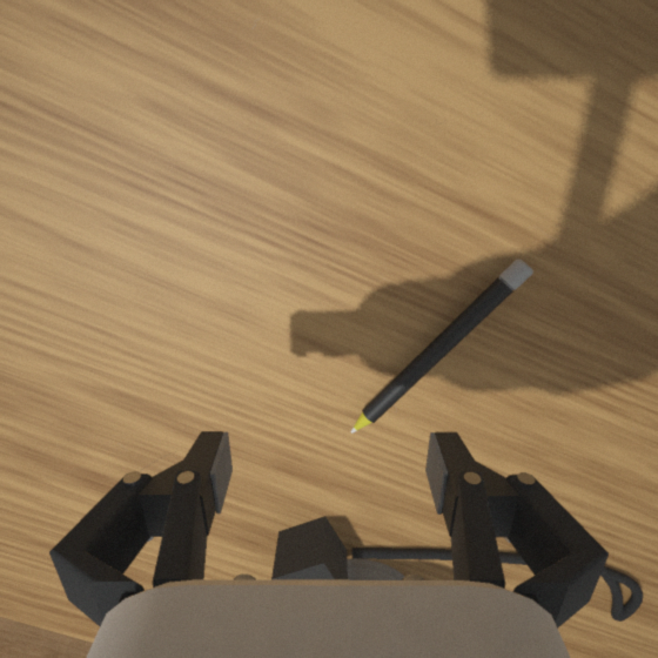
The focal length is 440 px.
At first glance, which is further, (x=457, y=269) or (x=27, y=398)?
(x=27, y=398)

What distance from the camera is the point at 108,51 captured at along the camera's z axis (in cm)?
16.9

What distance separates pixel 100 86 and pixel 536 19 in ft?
0.554

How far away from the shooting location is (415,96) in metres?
0.173

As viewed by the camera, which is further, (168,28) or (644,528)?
(644,528)

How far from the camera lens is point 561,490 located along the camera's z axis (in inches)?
9.99

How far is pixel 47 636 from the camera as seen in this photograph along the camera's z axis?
3.682 ft

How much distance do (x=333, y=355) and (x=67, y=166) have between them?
0.144m

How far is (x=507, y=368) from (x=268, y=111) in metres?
0.164

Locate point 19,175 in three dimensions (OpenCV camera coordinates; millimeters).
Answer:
(-133, -66, 189)

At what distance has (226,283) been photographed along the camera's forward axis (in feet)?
0.678

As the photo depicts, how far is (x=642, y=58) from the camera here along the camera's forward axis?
166 millimetres

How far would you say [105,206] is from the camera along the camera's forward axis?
0.634 ft

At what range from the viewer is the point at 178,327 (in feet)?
0.710

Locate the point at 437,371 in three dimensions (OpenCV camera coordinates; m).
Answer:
(0.055, 0.022, 0.224)

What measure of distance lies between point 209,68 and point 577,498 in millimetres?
290
